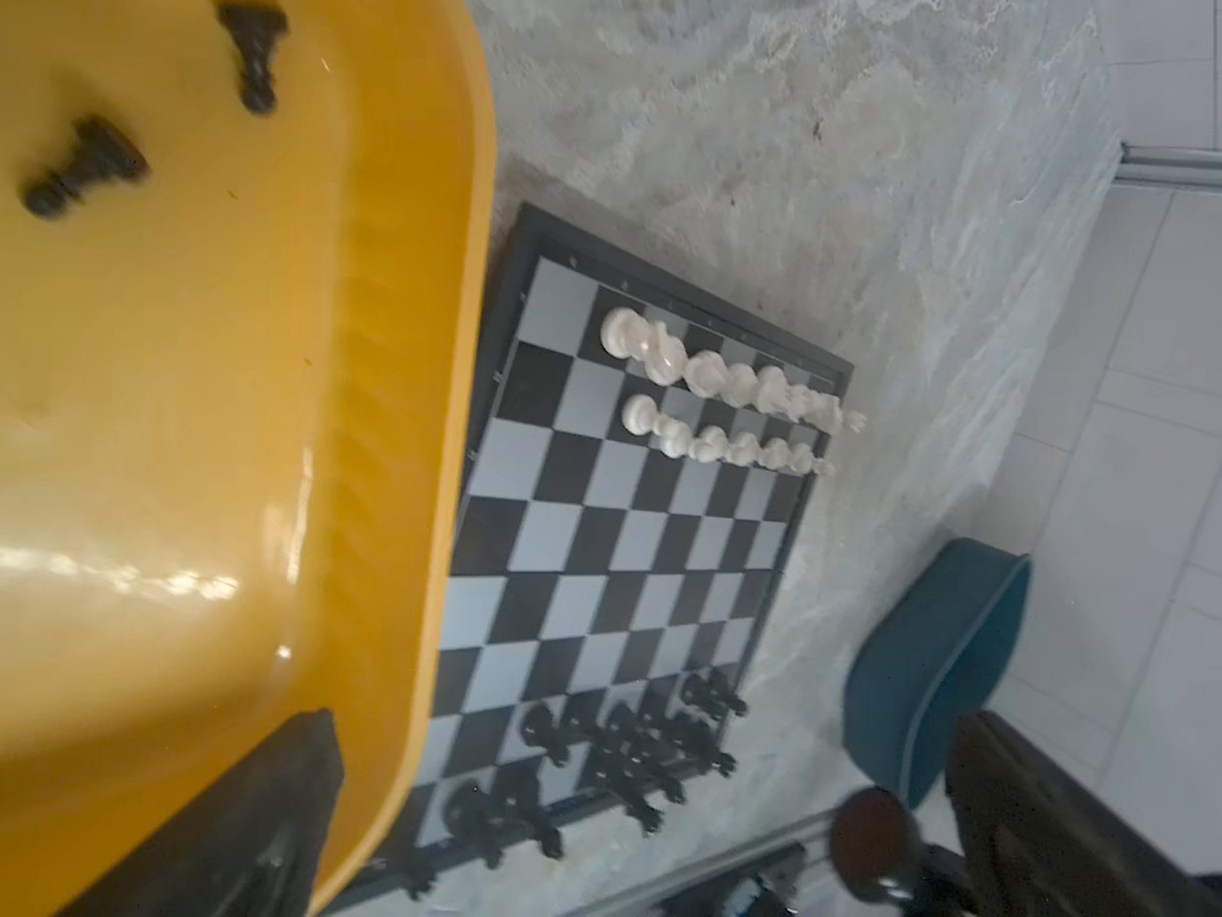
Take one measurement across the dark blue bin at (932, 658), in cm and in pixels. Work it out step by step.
Real size ≈ 22.7 cm
Edges: (862, 769), (1002, 551)
Size in the image = √((1002 − 862)² + (769 − 551)²) = 259 px
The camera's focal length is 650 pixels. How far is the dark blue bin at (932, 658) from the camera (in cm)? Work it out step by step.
Depth = focal length × real size / size in the image = 650 × 22.7 / 259 = 57.0 cm
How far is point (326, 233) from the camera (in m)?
0.193
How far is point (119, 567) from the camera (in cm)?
18.1
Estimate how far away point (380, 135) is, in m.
0.182
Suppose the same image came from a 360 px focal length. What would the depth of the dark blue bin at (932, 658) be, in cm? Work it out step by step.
Depth = focal length × real size / size in the image = 360 × 22.7 / 259 = 31.6 cm
